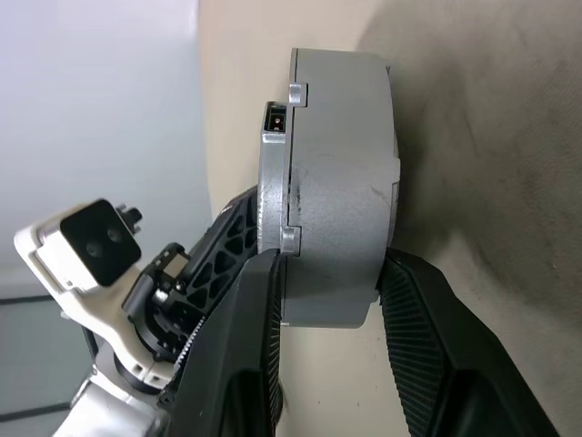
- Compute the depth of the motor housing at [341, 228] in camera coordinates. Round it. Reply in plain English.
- I'd say 3 inches.
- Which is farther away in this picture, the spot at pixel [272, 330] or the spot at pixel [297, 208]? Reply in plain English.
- The spot at pixel [297, 208] is more distant.
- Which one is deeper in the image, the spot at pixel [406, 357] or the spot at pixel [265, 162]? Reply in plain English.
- The spot at pixel [265, 162] is more distant.
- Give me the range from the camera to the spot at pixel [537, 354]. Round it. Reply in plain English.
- I'd estimate 3 inches.
